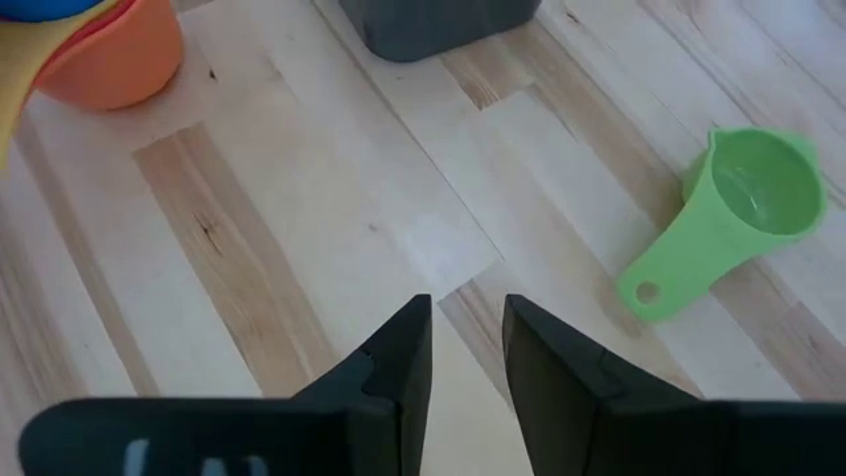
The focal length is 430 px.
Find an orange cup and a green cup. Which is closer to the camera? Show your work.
Orange cup: at (113, 70), depth ≈ 19.8 cm
Green cup: at (754, 192), depth ≈ 24.6 cm
Compare the depths: 19.8 < 24.6
Closer to the camera: orange cup
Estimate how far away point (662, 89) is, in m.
0.280
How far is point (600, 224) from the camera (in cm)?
24.2
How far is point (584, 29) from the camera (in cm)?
28.7
